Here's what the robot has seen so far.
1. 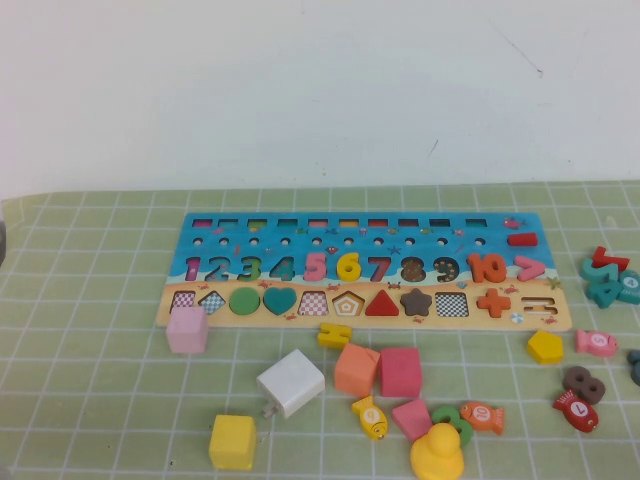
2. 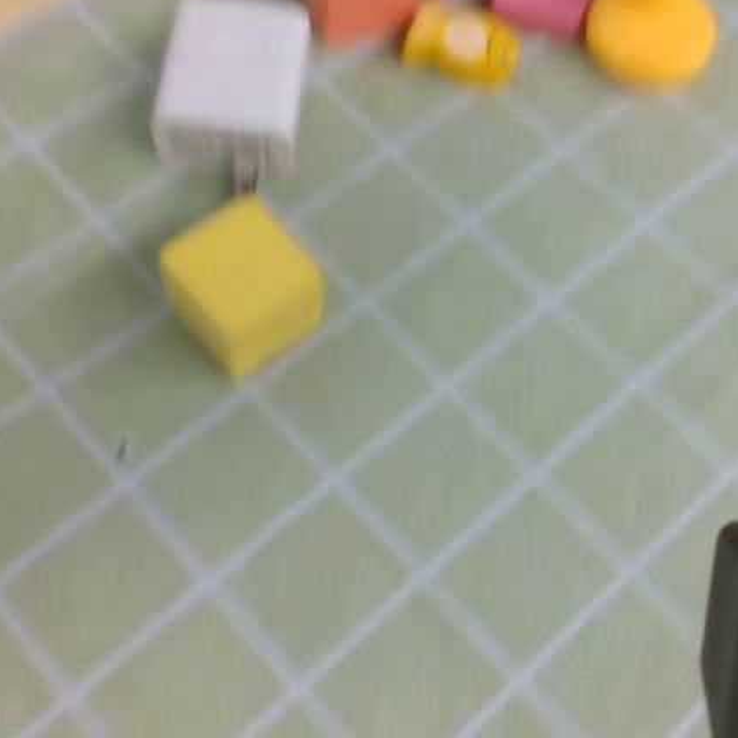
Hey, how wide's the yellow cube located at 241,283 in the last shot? 4.5 cm
